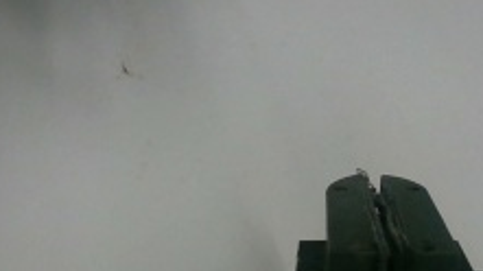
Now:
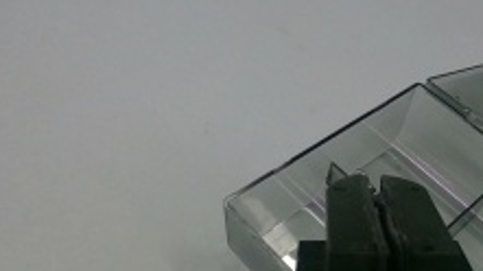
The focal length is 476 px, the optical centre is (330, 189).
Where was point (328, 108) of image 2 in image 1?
out of view
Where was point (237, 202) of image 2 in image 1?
out of view
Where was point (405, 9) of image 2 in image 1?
out of view
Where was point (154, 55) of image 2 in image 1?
out of view
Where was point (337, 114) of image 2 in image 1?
out of view
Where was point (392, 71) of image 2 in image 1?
out of view
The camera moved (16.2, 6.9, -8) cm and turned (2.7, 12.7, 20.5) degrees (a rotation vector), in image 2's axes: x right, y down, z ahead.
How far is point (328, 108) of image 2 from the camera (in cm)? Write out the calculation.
Same point in image 1: out of view, so can't triangulate
Depth by eye ≈ 29.3 cm
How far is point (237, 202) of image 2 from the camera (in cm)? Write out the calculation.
Same point in image 1: out of view, so can't triangulate
Depth by eye ≈ 18.8 cm
